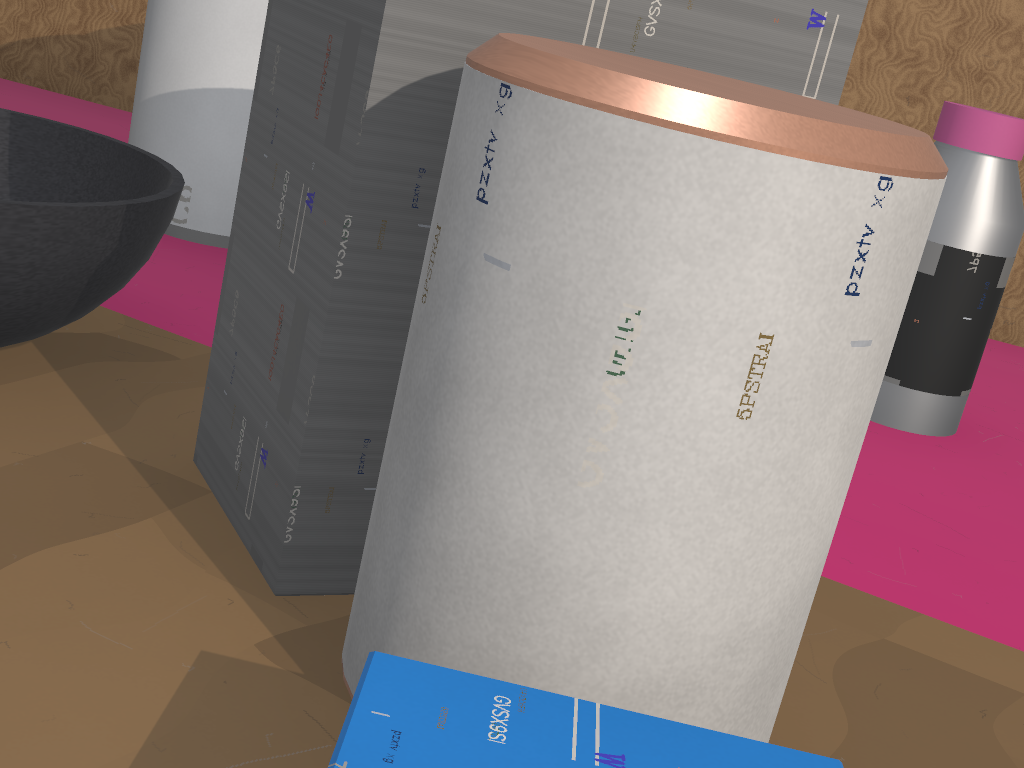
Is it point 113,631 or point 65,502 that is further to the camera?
point 65,502

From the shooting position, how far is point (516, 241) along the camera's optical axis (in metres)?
0.19

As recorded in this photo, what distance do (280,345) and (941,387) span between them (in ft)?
0.92

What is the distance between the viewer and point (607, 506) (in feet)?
0.61

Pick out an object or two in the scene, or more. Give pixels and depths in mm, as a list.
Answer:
- bottle [957,273]: 454 mm

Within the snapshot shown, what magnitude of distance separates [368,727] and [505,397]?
0.160 feet

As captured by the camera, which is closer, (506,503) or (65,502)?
(506,503)

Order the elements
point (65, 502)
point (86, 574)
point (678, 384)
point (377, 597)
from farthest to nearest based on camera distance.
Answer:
point (65, 502) > point (86, 574) > point (377, 597) > point (678, 384)

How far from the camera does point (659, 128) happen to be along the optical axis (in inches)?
6.84

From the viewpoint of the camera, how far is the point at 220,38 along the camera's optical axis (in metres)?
0.47

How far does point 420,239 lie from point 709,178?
8.0cm

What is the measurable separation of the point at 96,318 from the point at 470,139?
0.747 feet

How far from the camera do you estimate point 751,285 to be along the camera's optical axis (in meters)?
0.18

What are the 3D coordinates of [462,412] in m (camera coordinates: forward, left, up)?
(0.195, 0.007, -0.004)

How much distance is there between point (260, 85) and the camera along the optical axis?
279 mm

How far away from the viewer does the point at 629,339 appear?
0.18 meters

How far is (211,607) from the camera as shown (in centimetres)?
24.7

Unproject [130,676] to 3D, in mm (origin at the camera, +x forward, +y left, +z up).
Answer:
(220, 61, -47)
